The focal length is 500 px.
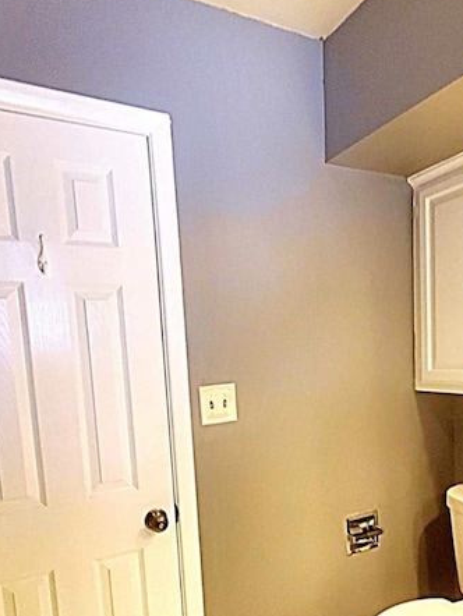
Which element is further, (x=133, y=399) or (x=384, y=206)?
(x=384, y=206)

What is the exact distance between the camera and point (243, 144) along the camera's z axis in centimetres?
167

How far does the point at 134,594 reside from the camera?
140cm

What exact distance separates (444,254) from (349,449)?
2.58ft

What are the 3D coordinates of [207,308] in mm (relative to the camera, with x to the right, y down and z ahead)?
(-66, 18, 1565)

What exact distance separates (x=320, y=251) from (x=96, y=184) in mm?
741

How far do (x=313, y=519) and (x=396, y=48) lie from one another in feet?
4.86

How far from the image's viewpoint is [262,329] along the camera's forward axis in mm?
1641

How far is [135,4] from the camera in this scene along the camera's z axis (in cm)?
156

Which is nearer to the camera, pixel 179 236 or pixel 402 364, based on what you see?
pixel 179 236

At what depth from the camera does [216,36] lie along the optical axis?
1.66 metres

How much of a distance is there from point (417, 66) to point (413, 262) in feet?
2.36

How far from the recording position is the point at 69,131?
57.0 inches

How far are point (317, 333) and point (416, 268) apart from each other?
505 millimetres

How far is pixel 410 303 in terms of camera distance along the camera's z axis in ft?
6.25

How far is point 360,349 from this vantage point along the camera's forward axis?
1806 millimetres

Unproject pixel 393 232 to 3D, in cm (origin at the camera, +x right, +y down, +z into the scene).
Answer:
(62, -27, 191)

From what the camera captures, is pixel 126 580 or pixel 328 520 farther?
pixel 328 520

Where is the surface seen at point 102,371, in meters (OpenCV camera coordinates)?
(-0.35, 0.19, 1.42)

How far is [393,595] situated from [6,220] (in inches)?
73.8

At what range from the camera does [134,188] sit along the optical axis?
1.51m
